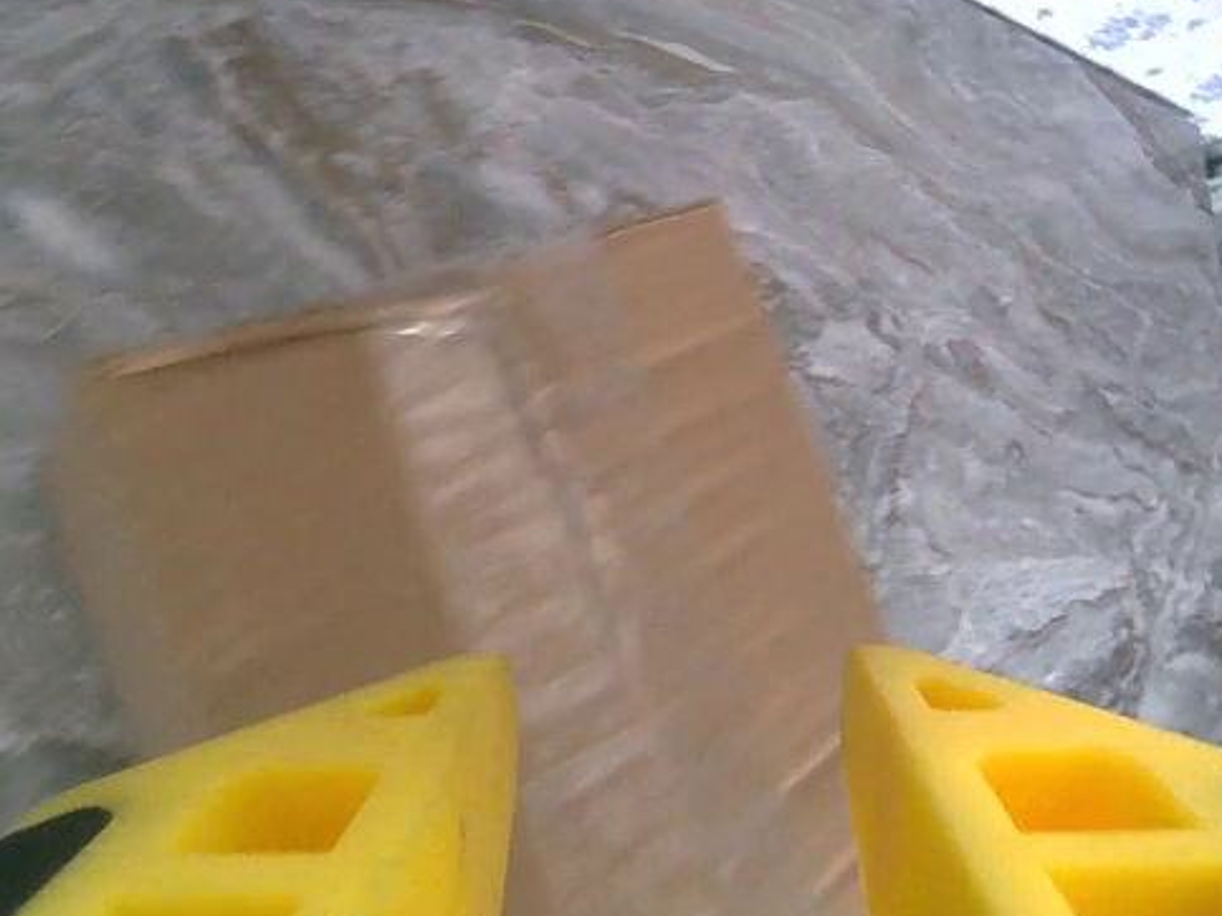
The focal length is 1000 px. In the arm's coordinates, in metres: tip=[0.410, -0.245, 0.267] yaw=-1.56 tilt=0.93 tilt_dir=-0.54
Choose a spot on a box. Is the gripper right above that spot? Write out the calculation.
Box: pixel (542, 459)
Spot straight below the gripper: (194, 657)
Gap right in the image ≈ 0.025 m
Gap up in the image ≈ 0.037 m
Image right, in the arm's axes = (cos(yaw), sin(yaw)) = (cos(-1.56), sin(-1.56)) = (0.011, -1.000)
Image up, in the arm's axes = (-sin(yaw), cos(yaw)) = (1.000, 0.011)
Move = gap right · image right + gap up · image up = 0.025 · (0.011, -1.000) + 0.037 · (1.000, 0.011) = (0.037, -0.025) m
Goal = tip + move = (0.410, -0.245) + (0.037, -0.025) = (0.447, -0.270) m
Length of the move = √(0.037² + (-0.025)²) = 0.045 m
Lined up (within 0.02 m)? 0.045 ≥ 0.02, so no
